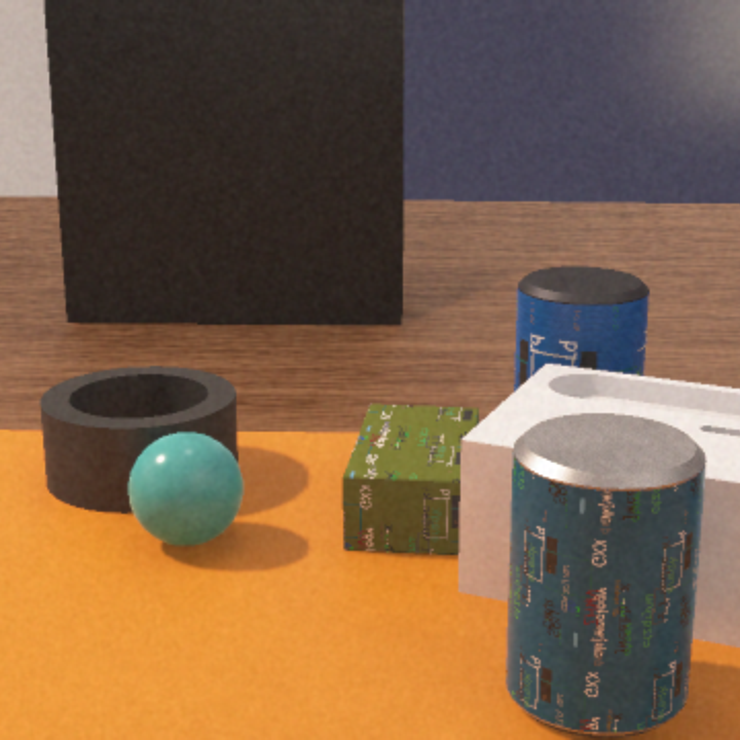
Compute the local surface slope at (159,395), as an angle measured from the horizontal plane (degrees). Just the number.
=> 90
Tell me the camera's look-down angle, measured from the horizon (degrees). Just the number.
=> 18
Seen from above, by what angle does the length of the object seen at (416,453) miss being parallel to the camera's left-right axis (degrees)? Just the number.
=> 83
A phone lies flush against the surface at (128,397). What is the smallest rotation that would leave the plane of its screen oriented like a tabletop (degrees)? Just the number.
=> 90
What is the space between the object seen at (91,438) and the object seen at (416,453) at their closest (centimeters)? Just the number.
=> 7.3
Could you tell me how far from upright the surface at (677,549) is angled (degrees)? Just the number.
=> 0
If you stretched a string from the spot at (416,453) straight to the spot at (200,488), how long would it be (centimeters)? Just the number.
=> 11.3
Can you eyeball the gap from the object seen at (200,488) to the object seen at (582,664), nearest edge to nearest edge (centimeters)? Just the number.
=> 17.2
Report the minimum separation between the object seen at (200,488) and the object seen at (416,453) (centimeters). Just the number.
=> 5.1
